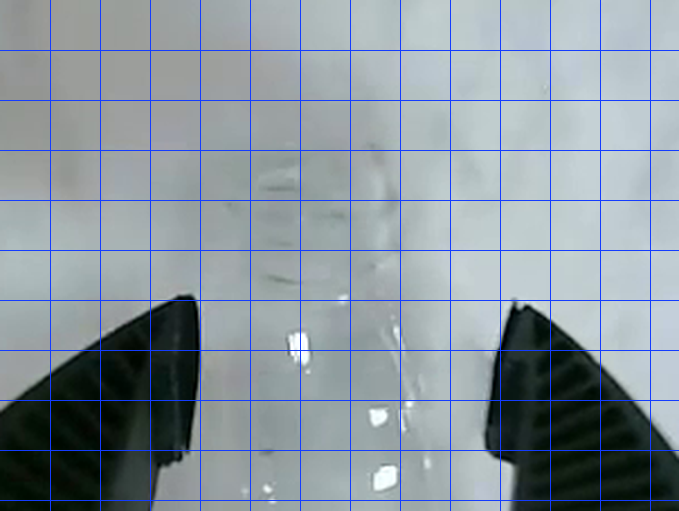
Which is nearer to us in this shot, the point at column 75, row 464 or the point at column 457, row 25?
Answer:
The point at column 75, row 464.
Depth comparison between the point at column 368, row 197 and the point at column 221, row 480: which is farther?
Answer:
The point at column 221, row 480.
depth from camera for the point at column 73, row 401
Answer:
About 11.0cm.
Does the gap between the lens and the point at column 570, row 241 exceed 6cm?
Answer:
Yes.
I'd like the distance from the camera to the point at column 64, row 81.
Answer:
About 13.1cm.
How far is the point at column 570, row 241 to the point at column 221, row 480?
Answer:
About 6.6cm.
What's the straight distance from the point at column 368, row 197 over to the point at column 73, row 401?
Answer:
About 4.9cm.
